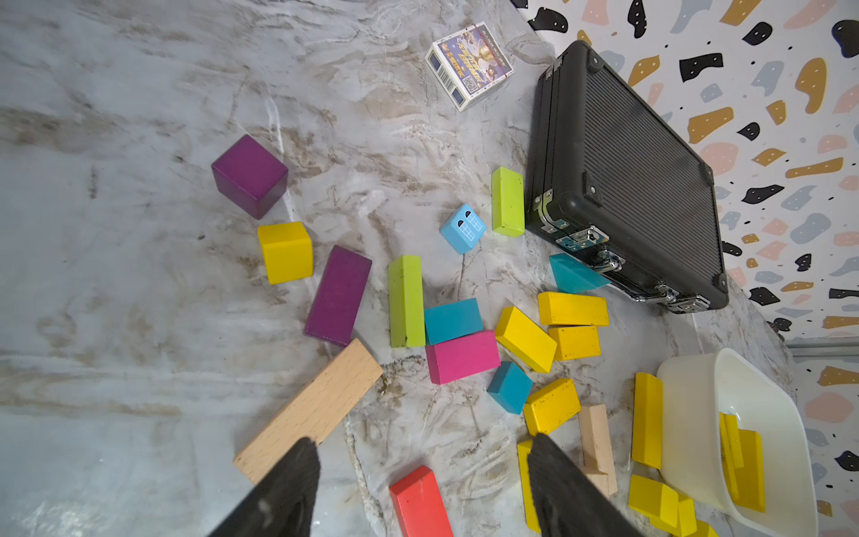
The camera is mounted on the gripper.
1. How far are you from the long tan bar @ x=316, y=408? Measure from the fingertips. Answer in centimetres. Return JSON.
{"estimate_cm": 11.0}
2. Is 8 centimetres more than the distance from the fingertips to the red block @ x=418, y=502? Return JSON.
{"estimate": false}
